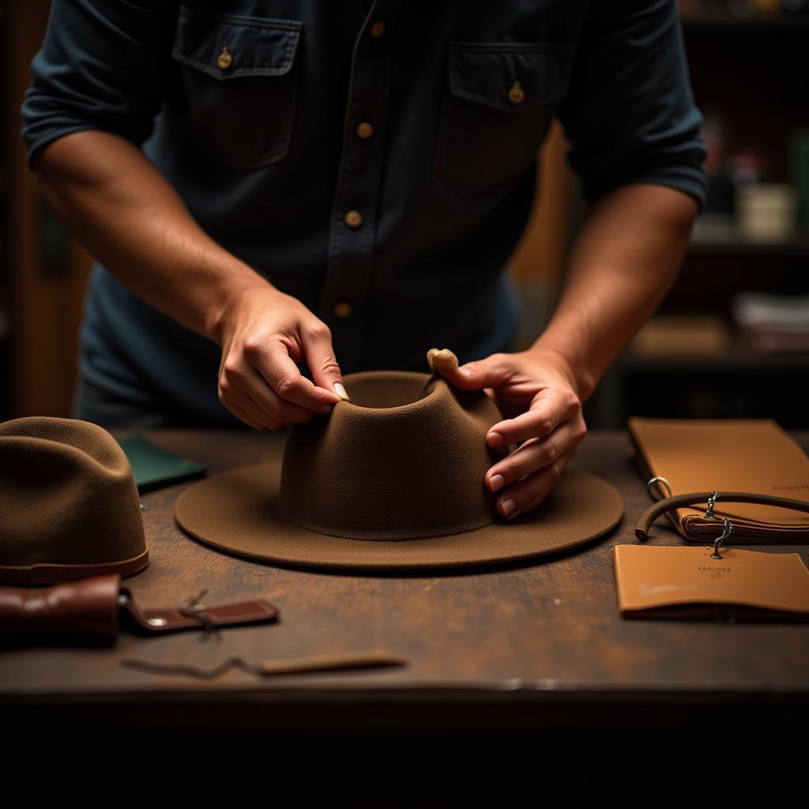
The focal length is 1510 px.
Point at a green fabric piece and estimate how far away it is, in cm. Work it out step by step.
Position in the image: (157, 464)
Edges: (118, 442), (201, 476)
Apparent span = sqrt((201 - 118)^2 + (476 - 442)^2) = 90 px
Actual span ≈ 8.2 cm
Distance from the camera = focal length * actual span / apparent span = 1510 * 8.2 / 90 = 137.6 cm
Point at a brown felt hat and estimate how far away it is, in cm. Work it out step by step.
Position in the image: (389, 487)
Edges: (181, 494), (611, 487)
Apparent span = sqrt((611 - 181)^2 + (494 - 487)^2) = 430 px
Actual span ≈ 34.3 cm
Distance from the camera = focal length * actual span / apparent span = 1510 * 34.3 / 430 = 120.4 cm
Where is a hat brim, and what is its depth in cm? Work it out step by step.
Position in the image: (291, 544)
Edges: (177, 521), (611, 528)
Apparent span = sqrt((611 - 177)^2 + (528 - 521)^2) = 434 px
Actual span ≈ 34.9 cm
Distance from the camera = focal length * actual span / apparent span = 1510 * 34.9 / 434 = 121.4 cm
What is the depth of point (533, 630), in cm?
105.0
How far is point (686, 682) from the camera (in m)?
0.981
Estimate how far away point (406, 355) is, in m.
1.556
